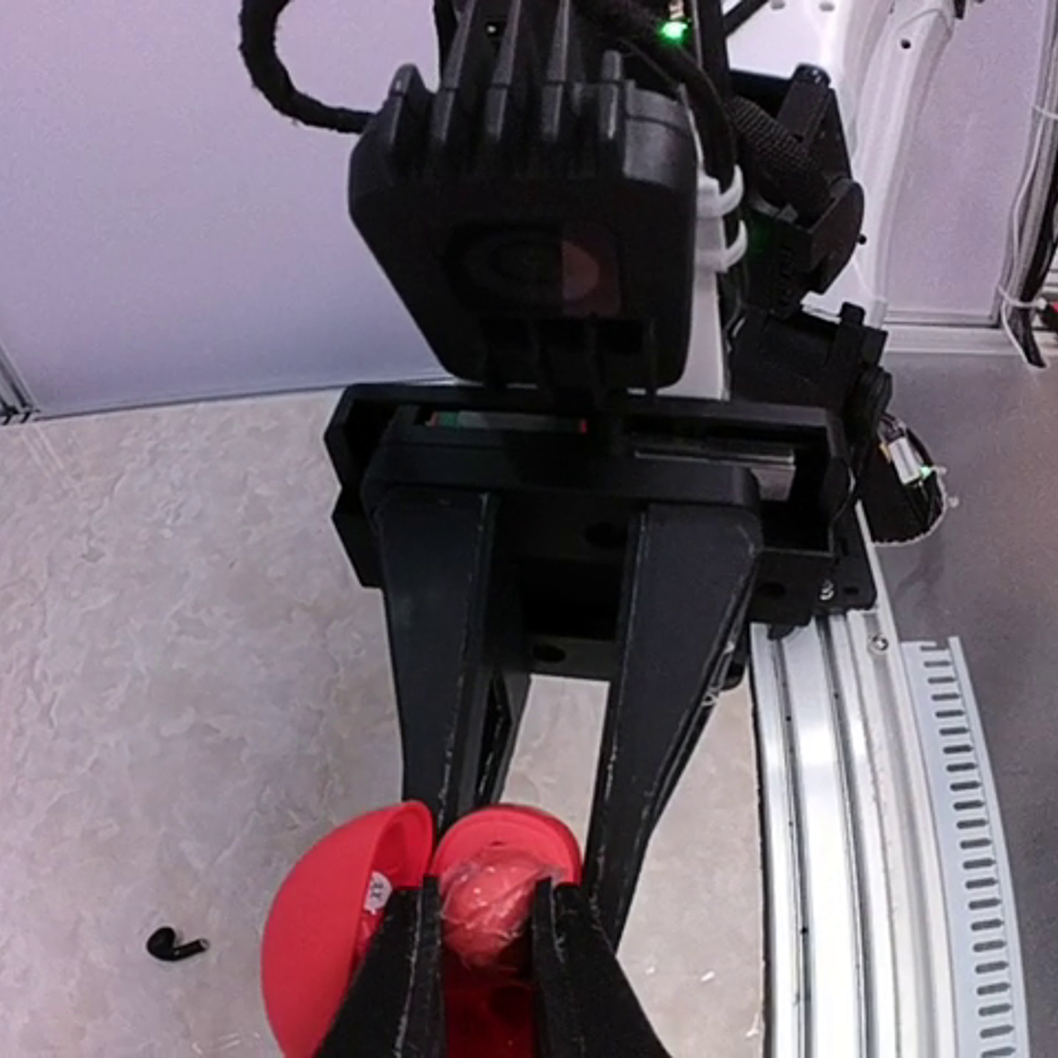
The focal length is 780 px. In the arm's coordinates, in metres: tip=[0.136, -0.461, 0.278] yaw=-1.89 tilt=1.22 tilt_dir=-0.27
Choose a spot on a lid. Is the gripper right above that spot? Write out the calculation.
Lid: pixel (331, 937)
Where the gripper would land: (483, 915)
Gap right in the picture ≈ -0.018 m
Gap up in the picture ≈ -0.005 m
Picture right, in the arm's axes = (cos(yaw), sin(yaw)) = (cos(-1.89), sin(-1.89)) = (-0.314, -0.949)
Picture up, in the arm's axes = (-sin(yaw), cos(yaw)) = (0.949, -0.314)
Move = gap right × picture right + gap up × picture up = -0.018 × (-0.314, -0.949) + (-0.005) × (0.949, -0.314) = (0.001, 0.019) m
Goal = tip + move = (0.136, -0.461) + (0.001, 0.019) = (0.137, -0.442) m
Length of the move = √(0.001² + 0.019²) = 0.019 m
Lined up (within 0.02 m)? 0.019 < 0.02, so yes
